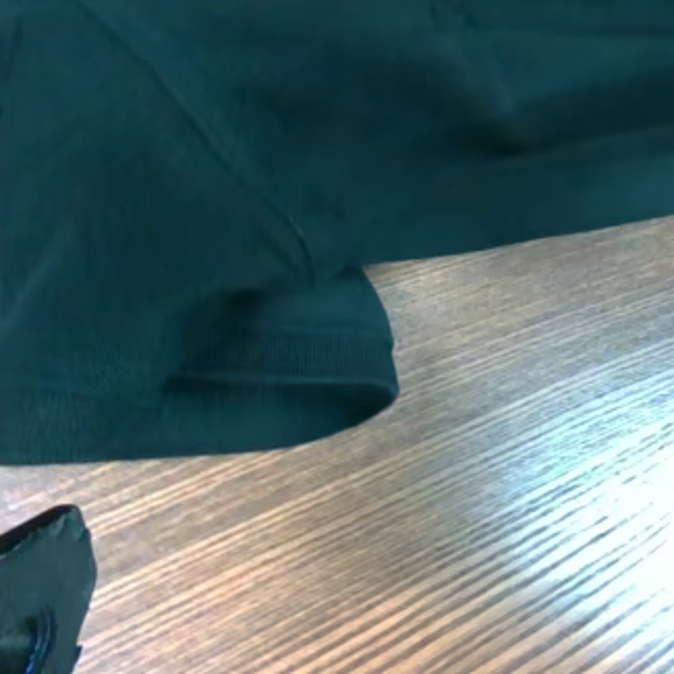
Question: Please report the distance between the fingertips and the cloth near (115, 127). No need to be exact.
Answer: Close to 15 cm.

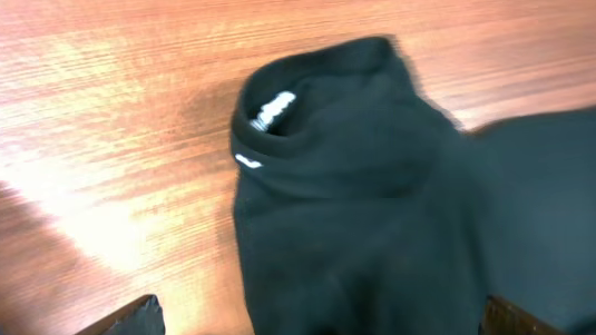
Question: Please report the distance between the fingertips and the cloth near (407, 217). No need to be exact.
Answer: Close to 17 cm.

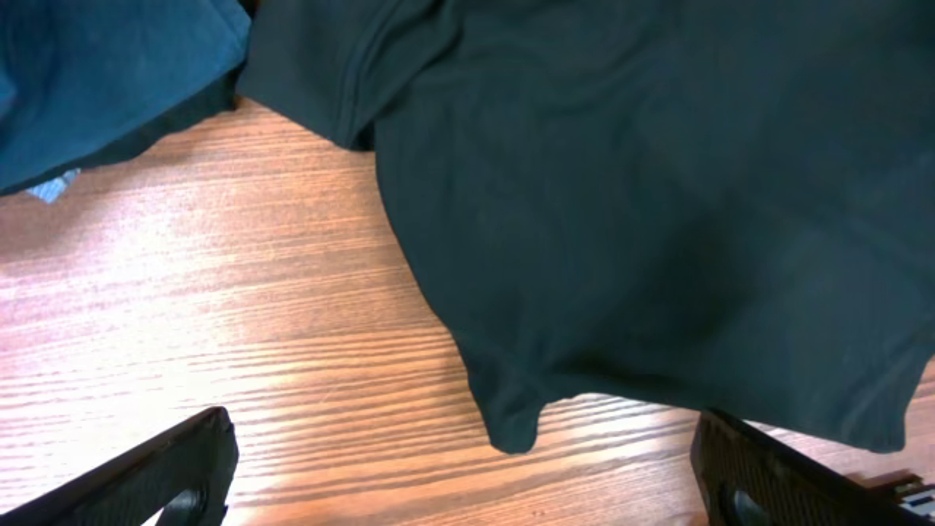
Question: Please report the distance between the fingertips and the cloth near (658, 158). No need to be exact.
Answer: Close to 30 cm.

